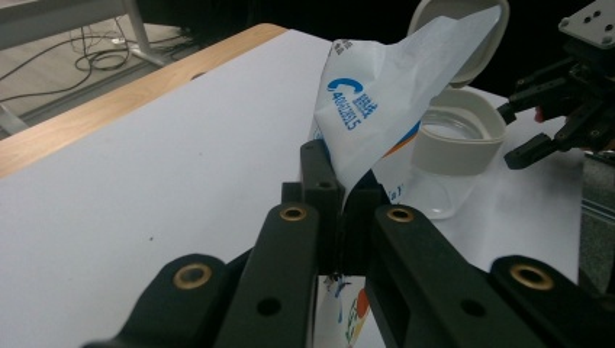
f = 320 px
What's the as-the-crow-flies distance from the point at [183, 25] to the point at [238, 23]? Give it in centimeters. 44.7 cm.
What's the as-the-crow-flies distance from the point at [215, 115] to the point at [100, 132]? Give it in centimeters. 13.5 cm.
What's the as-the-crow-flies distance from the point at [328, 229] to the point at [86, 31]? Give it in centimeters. 244.6 cm.
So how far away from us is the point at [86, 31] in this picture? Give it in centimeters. 191.3 cm.
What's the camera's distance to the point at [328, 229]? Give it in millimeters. 88 mm.
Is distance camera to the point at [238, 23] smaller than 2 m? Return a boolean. True
